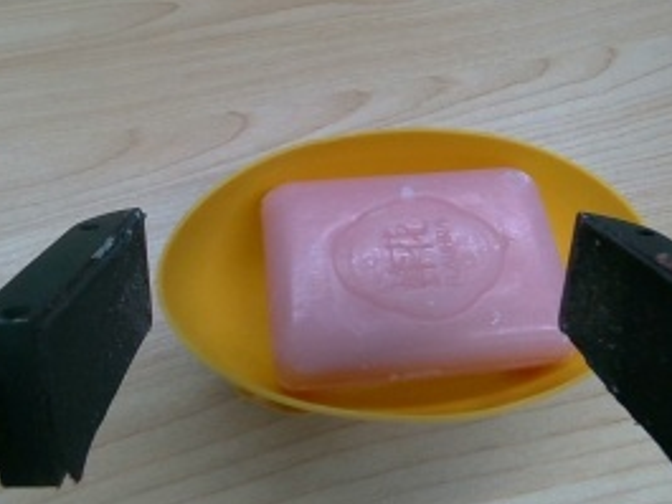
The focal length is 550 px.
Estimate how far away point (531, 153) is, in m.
0.154
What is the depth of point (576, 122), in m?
0.227
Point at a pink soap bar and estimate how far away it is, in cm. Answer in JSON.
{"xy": [412, 257], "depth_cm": 13.7}
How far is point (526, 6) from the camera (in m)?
0.252
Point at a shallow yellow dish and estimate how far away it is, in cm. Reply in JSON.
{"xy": [214, 254], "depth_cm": 14.8}
